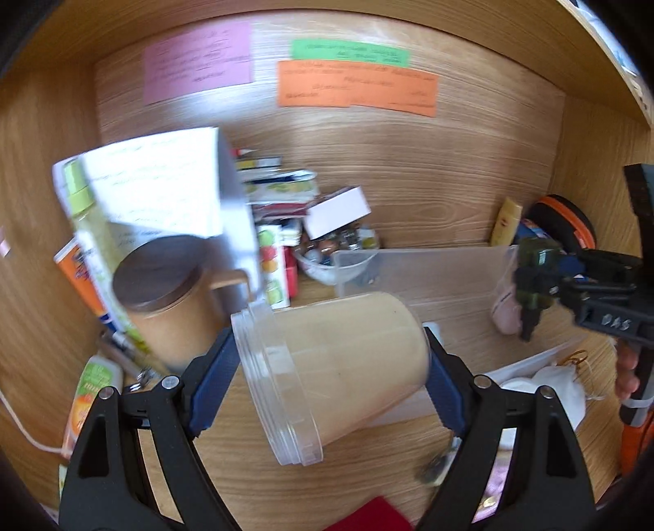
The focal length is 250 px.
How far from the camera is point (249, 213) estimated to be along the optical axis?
197mm

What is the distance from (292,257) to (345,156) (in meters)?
0.150

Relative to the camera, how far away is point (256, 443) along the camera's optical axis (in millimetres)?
164

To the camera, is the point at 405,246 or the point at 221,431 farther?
the point at 405,246

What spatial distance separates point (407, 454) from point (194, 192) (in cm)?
24.9

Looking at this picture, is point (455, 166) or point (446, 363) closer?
point (446, 363)

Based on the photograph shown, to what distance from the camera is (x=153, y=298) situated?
0.141 metres

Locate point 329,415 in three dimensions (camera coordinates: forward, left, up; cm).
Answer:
(7.3, -0.1, -5.1)

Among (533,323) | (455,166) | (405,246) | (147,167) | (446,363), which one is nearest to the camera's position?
(446,363)

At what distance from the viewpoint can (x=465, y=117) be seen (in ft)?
0.918

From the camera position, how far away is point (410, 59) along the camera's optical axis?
0.227 m

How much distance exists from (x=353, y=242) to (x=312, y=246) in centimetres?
4.8

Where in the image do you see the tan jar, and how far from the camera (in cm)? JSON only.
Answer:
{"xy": [334, 368], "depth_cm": 8.1}

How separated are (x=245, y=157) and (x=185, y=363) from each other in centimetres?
22.3

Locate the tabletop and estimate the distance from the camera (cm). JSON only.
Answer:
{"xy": [368, 460], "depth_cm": 15.4}

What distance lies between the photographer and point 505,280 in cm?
29.2

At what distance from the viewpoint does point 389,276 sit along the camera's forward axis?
0.934 ft

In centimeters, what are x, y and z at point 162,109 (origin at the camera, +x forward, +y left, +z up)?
(22.0, 20.8, 19.5)

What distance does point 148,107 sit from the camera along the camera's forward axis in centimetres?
21.1
